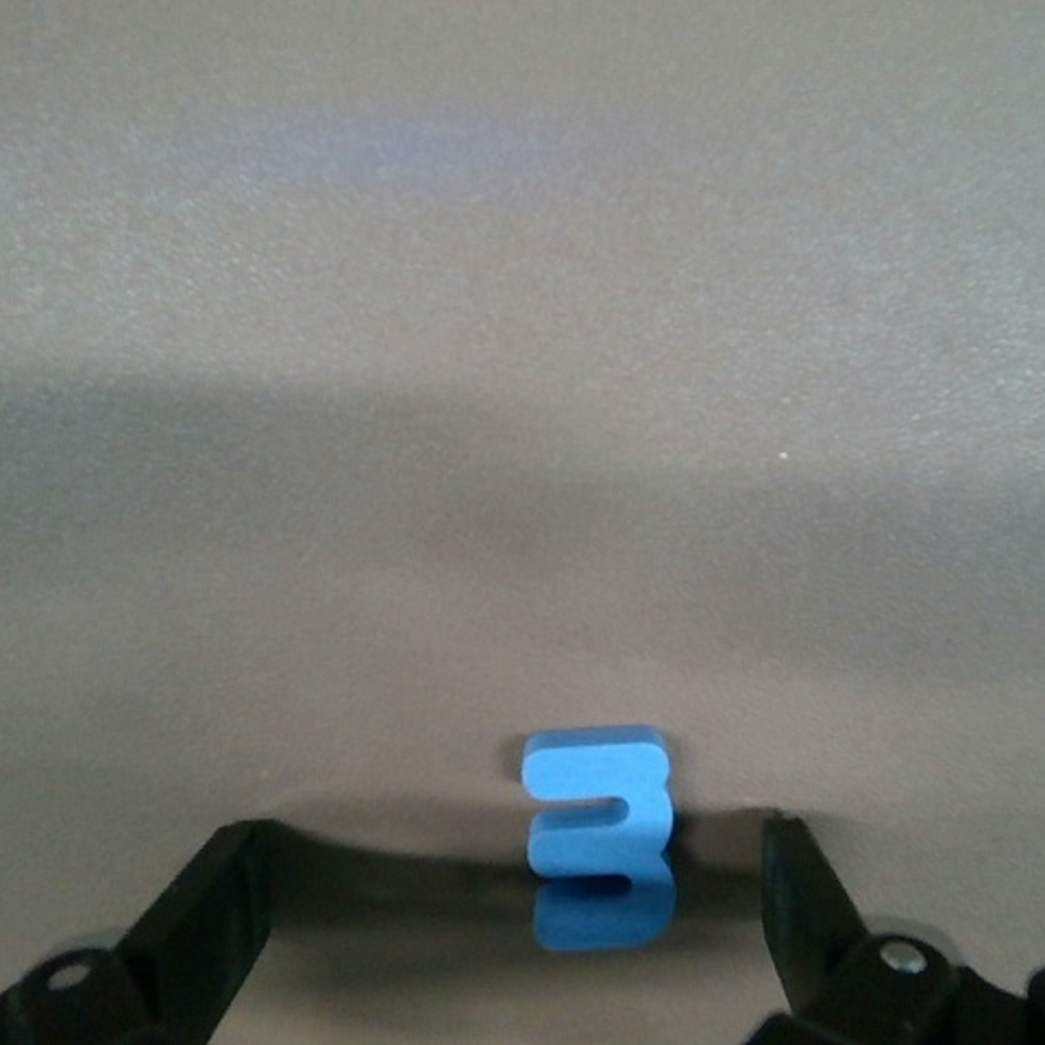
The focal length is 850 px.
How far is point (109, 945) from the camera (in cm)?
14.9
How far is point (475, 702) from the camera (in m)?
0.145
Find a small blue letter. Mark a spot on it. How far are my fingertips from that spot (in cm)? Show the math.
Where the fingertips would meet: pixel (515, 832), depth ≈ 16.4 cm
Small blue letter: pixel (604, 813), depth ≈ 14.3 cm
Forward = object depth - fingertip depth = 14.3 - 16.4 = -2.1 cm
Right of the fingertips ≈ 1.6 cm
Down from the fingertips ≈ -1.1 cm
Total distance = √(forward² + right² + down²) = √((-2.1)² + 1.6² + (-1.1)²) = 2.9 cm
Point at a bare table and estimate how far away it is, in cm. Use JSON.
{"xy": [567, 327], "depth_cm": 13.6}
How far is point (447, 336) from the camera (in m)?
0.136
